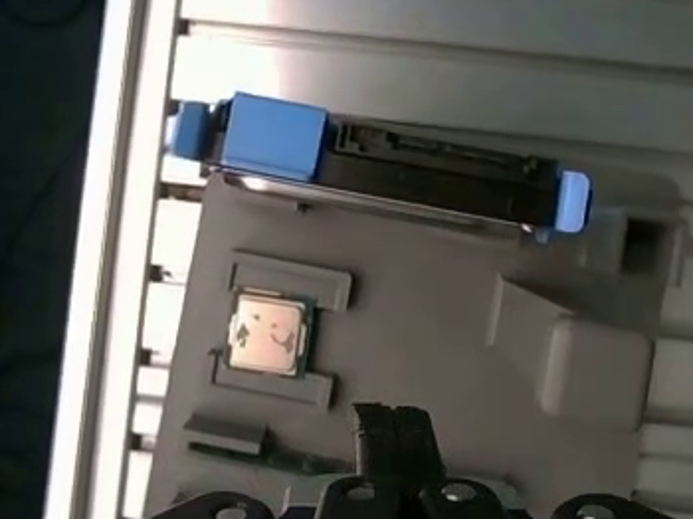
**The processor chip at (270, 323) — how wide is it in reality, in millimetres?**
34 mm wide.

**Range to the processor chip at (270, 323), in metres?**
It's roughly 0.350 m from the lens.

